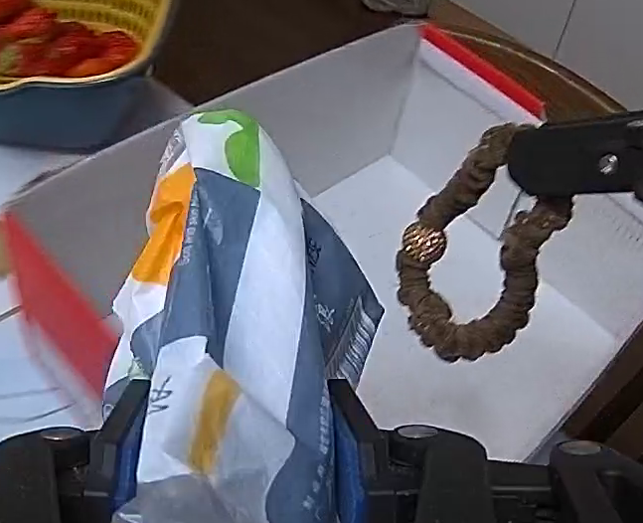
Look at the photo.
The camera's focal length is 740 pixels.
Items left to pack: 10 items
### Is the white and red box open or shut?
The box is open at the top.

### Distance of the spot at pixel [271, 390] from the lens (centimeters)? Answer in JSON.
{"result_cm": 11.8}

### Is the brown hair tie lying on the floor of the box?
No, a black gripper is holding it.

### Depth reading at the snack bag at pixel [246, 274] (centimeters)? Answer in JSON.
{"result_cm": 13.0}

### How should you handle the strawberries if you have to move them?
Gently, so they don't get crushed.

### Judging from the image, how far is the snack bag at pixel [246, 274] from the spot at pixel [124, 38] (centimeters)? Answer in JSON.
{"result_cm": 37.6}

### Of the spot at pixel [333, 290] and the spot at pixel [89, 208], which sits deeper in the scene? Answer in JSON.
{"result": "spot at pixel [89, 208]"}

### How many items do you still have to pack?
10 items.

